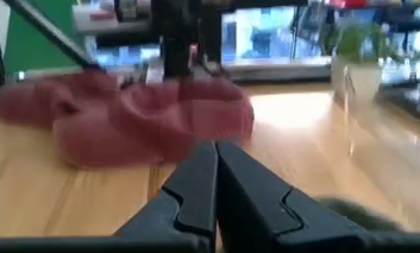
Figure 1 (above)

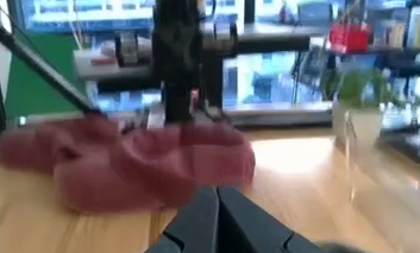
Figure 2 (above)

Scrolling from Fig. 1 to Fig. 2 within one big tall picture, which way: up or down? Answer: up
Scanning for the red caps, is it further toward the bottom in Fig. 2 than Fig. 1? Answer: yes
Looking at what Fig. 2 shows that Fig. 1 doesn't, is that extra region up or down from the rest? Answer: up
